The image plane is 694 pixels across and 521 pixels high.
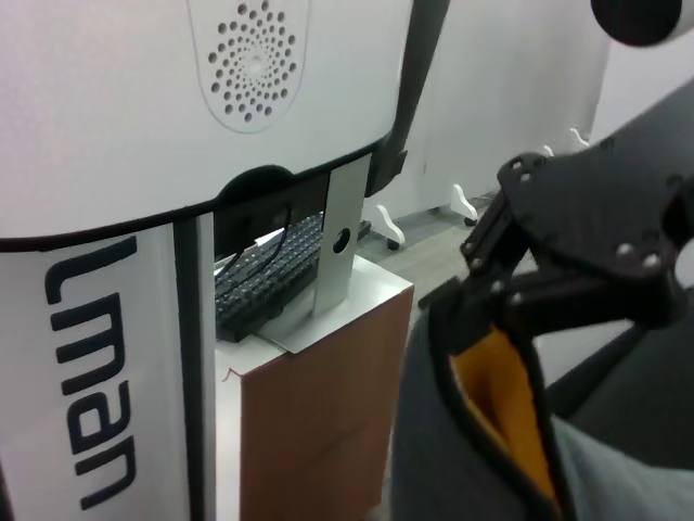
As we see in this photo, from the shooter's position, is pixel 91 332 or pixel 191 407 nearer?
pixel 91 332

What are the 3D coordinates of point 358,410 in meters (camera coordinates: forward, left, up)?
(1.103, -0.007, -0.249)

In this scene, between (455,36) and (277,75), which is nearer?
(277,75)

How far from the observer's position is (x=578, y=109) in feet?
9.463

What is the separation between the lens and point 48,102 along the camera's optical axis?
18.9 cm

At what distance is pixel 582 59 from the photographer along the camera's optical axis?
2.721 meters

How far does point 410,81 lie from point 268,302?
38.2 centimetres

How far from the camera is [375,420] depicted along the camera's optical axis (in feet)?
3.833

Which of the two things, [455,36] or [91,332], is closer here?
[91,332]

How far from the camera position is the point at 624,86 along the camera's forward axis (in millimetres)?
687

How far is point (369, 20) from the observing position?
0.908 feet

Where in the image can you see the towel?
(492, 396)

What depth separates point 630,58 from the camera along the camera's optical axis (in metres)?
0.676

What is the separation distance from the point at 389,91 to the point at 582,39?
2.633 metres

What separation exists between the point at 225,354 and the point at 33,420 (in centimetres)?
47.8

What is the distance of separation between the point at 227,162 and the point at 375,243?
200.7 centimetres

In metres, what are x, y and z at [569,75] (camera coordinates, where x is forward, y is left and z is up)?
(2.699, -0.879, 0.761)

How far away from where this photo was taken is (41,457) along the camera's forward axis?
1.325ft
